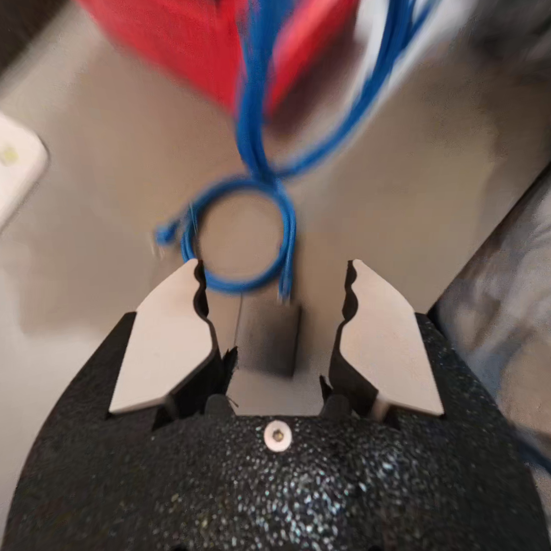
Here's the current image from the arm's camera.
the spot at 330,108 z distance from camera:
9 inches.
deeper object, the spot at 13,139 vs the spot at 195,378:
The spot at 13,139.
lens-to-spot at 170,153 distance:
10 inches.
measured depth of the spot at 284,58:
8 inches.
